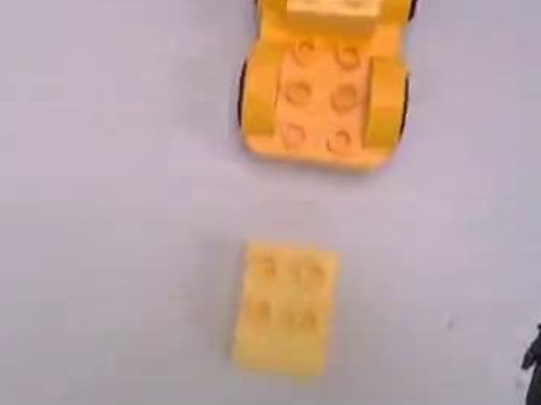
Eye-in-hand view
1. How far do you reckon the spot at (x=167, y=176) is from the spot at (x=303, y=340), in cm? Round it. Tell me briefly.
The spot at (x=303, y=340) lies at a distance from the spot at (x=167, y=176) of about 8 centimeters.
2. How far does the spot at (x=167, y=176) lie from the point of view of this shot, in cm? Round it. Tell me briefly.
The z-distance from the camera to the spot at (x=167, y=176) is 24 centimeters.
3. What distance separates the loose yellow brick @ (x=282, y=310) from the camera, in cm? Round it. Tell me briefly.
The distance between the lens and the loose yellow brick @ (x=282, y=310) is 21 centimeters.
